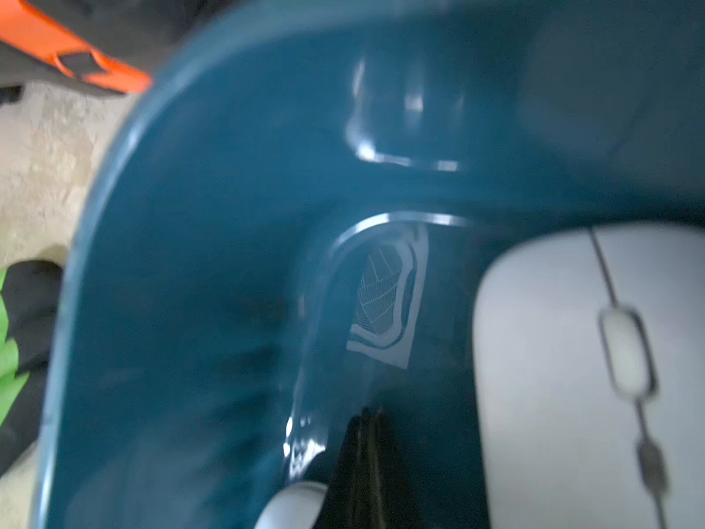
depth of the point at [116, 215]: 55 millimeters
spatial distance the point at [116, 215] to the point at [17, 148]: 271 millimeters
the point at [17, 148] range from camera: 224 millimeters
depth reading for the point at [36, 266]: 178 millimeters
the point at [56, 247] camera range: 195 millimeters
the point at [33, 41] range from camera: 109 millimeters
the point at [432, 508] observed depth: 87 millimeters
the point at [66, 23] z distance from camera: 93 millimeters
